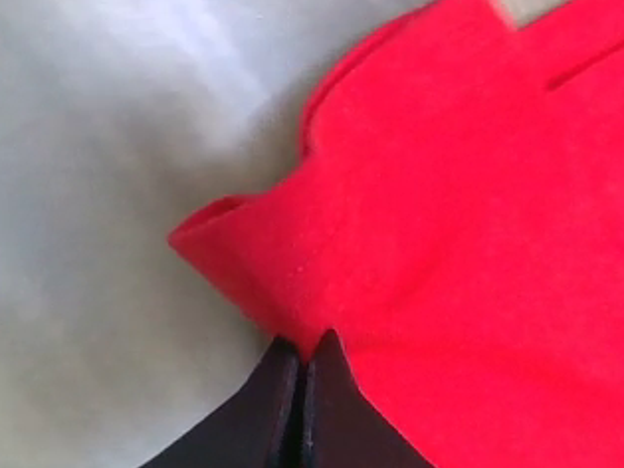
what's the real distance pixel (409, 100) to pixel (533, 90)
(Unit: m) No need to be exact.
0.03 m
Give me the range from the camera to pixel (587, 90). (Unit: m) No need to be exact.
0.19 m
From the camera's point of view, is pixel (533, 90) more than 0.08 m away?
yes
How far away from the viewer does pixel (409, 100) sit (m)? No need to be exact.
0.18 m
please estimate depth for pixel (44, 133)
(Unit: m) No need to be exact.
0.17 m
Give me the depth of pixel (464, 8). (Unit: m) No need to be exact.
0.18 m
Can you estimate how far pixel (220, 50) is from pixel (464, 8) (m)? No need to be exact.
0.06 m
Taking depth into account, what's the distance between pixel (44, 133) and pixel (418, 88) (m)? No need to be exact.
0.08 m
